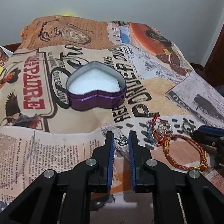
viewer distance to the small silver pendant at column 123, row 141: 163 mm.
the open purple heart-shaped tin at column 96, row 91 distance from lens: 208 mm.
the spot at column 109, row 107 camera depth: 230 mm.
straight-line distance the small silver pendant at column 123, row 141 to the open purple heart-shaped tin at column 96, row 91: 88 mm.
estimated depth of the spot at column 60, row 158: 155 mm.
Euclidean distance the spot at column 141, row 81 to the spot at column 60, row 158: 212 mm.
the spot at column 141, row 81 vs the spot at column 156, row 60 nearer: The spot at column 141, row 81.
